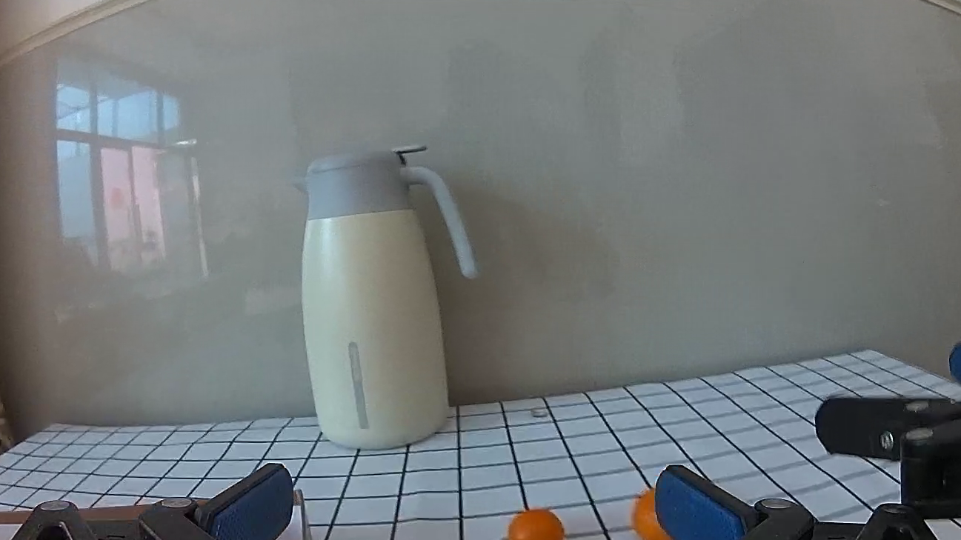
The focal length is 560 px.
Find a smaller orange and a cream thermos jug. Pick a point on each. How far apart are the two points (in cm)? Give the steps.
Smaller orange: pixel (536, 531), depth ≈ 32.0 cm
Cream thermos jug: pixel (371, 307), depth ≈ 48.4 cm
Difference across the image ≈ 19.2 cm
Depth difference = 48.4 − 32.0 = 16.4 cm
Straight-line distance = √(difference across the image² + depth difference²) = √(19.2² + 16.4²) = 25.3 cm
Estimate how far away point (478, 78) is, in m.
0.567
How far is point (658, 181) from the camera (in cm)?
59.5
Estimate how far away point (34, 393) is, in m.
0.608
